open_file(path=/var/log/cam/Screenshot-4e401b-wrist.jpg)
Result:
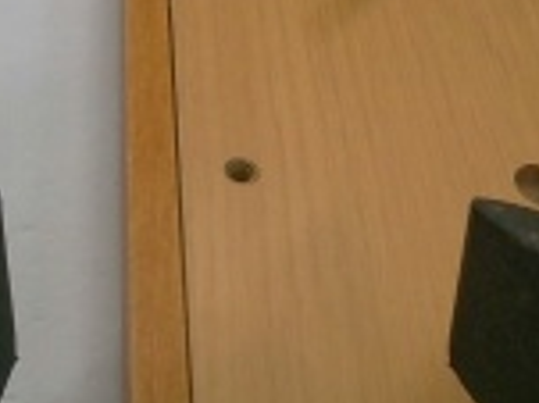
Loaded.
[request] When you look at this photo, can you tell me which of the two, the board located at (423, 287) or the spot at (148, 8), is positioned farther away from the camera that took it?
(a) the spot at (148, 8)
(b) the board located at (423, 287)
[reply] (a) the spot at (148, 8)
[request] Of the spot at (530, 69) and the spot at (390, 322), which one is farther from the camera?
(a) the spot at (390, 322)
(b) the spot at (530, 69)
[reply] (b) the spot at (530, 69)
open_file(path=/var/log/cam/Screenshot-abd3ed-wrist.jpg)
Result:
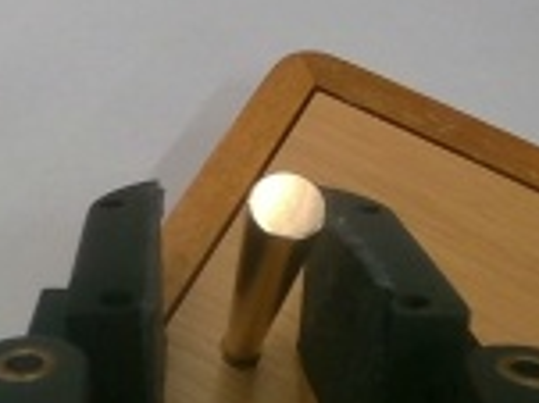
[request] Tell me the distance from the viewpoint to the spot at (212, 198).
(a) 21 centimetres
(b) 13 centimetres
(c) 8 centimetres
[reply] (b) 13 centimetres
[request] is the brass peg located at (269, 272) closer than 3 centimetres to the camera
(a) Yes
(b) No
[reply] (b) No
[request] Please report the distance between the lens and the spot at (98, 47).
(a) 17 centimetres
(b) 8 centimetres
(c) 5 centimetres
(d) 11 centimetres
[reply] (a) 17 centimetres
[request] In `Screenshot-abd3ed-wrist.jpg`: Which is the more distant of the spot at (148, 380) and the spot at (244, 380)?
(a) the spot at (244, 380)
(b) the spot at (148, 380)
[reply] (a) the spot at (244, 380)
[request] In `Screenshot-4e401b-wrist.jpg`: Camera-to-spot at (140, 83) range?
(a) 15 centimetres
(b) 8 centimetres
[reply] (a) 15 centimetres
